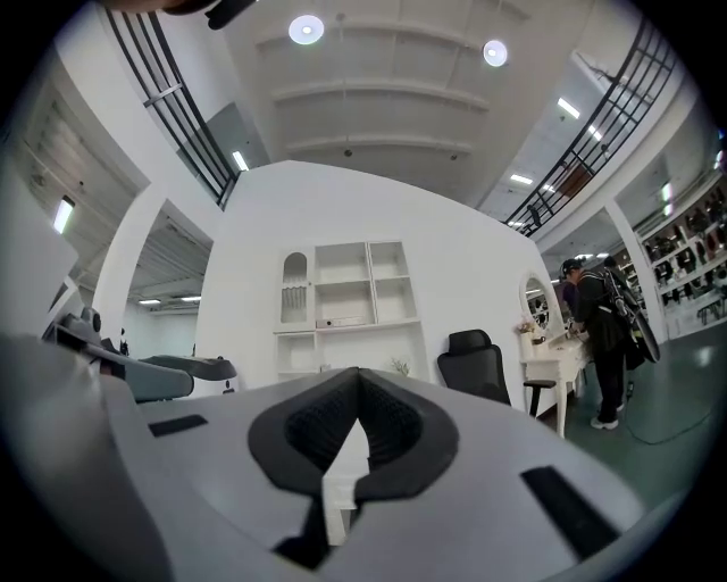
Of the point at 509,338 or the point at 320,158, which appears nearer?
the point at 509,338

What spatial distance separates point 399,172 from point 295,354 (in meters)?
5.71

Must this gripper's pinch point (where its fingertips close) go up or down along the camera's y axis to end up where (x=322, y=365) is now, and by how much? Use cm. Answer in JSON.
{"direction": "down", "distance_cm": 47.9}

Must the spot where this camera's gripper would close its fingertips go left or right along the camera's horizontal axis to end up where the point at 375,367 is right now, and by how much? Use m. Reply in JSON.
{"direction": "right", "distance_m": 0.107}

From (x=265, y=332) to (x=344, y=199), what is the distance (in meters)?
1.59

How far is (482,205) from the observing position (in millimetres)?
4805

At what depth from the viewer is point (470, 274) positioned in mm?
1522

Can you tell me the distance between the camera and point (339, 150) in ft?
13.93

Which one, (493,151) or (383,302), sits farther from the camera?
(493,151)

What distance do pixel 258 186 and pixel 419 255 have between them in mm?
2265

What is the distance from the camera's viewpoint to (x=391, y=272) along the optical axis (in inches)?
59.62

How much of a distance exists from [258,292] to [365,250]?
3.371 ft

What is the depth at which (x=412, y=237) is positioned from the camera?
5.406 feet

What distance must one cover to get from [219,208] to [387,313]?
250.2cm

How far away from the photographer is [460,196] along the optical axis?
5.21 m

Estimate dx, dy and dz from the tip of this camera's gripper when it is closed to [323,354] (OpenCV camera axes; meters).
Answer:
(-0.283, 0.443, 1.095)

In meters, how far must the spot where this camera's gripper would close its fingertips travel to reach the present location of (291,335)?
1.13

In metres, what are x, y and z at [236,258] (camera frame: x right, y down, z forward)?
(-1.305, -0.294, 1.542)

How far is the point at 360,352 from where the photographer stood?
127.9 centimetres

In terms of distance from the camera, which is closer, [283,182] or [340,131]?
[283,182]

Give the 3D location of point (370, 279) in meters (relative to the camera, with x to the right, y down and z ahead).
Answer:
(0.060, -0.056, 1.214)

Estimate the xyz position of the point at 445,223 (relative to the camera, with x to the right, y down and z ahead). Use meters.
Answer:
(0.929, -0.708, 1.739)

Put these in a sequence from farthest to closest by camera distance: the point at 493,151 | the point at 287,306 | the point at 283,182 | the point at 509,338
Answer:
1. the point at 493,151
2. the point at 283,182
3. the point at 509,338
4. the point at 287,306

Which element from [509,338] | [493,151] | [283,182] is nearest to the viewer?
[509,338]

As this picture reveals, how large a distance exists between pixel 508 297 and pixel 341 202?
2.05m

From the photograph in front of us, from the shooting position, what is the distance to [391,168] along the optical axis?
15.420 feet

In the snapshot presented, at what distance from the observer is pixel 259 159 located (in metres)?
3.89
